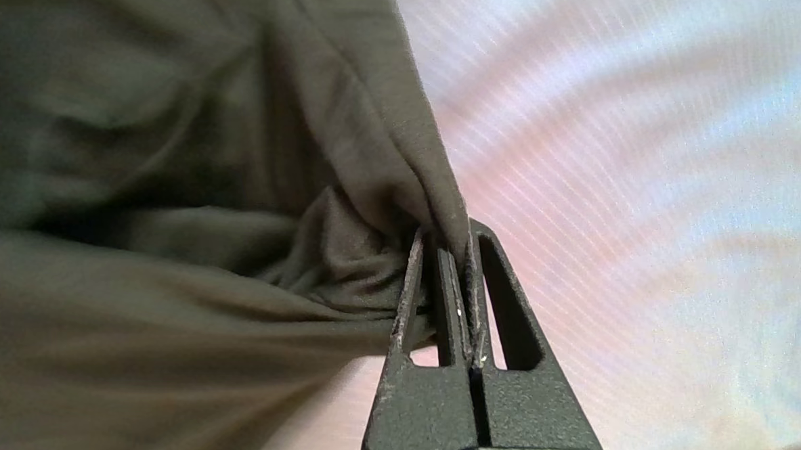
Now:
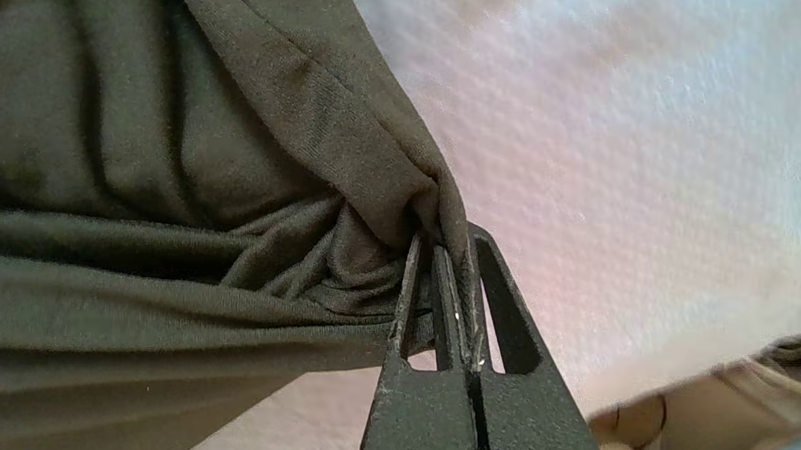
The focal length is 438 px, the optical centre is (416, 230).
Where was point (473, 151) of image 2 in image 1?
[598, 325]
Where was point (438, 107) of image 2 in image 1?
[589, 301]
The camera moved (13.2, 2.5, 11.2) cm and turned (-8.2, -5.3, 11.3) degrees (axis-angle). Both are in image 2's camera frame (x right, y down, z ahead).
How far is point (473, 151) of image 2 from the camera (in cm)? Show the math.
In image 1: (598, 325)
Lens distortion: small
Corrected for the turn = (598, 325) rotated by (8.2, 5.3, -11.3) degrees = (654, 222)
Disparity in x = 654 - 473 = 181 px
Pixels from centre = 654 - 416 = 238 px
Depth = (focal length * move right - pixels from centre * move ahead) / disparity = (438 * 13.2 - 238 * 11.2) / 181 = (5781.6 - 2665.6) / 181 = 3116 / 181 = 17.2 cm
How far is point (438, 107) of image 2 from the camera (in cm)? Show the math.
In image 1: (589, 301)
Lens distortion: small
Corrected for the turn = (589, 301) rotated by (8.2, 5.3, -11.3) degrees = (641, 199)
Disparity in x = 641 - 438 = 203 px
Pixels from centre = 641 - 416 = 225 px
Depth = (focal length * move right - pixels from centre * move ahead) / disparity = (438 * 13.2 - 225 * 11.2) / 203 = (5781.6 - 2520) / 203 = 3261.6 / 203 = 16.1 cm
